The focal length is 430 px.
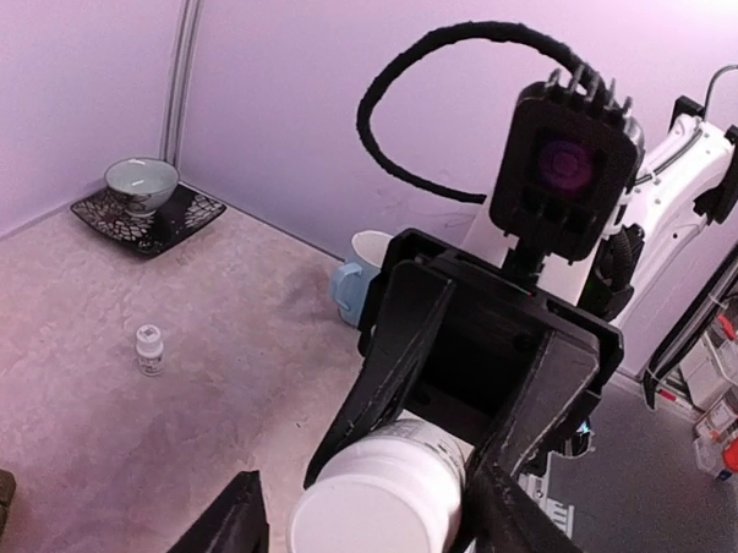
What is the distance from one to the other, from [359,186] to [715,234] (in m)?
0.592

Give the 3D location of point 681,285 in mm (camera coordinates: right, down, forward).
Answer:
(507, 15, 577)

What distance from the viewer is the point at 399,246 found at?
0.164 m

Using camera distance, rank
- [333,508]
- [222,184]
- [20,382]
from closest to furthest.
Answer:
[333,508] < [20,382] < [222,184]

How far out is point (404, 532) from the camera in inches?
2.48

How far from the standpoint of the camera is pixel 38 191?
1.768 feet

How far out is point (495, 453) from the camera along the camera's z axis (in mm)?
101

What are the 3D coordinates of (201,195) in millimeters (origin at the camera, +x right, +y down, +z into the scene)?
(-280, -136, 678)

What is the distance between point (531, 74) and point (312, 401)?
0.513m

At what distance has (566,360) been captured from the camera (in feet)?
0.400

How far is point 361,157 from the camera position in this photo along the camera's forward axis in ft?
2.245

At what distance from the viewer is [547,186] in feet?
0.360

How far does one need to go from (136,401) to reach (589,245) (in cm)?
42.1

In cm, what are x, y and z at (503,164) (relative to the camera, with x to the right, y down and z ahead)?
(3.8, -3.1, 11.4)

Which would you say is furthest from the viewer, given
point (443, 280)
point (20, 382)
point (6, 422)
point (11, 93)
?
point (11, 93)

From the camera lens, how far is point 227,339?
48.7 cm

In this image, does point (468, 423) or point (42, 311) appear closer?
point (468, 423)

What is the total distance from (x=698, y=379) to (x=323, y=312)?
72.1 centimetres

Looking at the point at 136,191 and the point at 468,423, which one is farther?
the point at 136,191

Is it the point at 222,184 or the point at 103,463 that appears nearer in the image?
the point at 103,463

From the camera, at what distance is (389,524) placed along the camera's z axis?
0.210 ft

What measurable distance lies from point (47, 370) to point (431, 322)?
1.429ft

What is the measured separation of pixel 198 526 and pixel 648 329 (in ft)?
2.496
